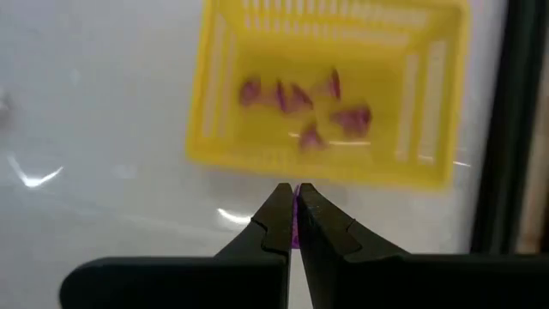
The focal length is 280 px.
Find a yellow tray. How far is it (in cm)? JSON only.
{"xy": [430, 112], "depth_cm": 17.8}
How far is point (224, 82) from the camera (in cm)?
19.4
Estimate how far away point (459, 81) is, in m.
0.158
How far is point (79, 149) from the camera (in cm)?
21.9
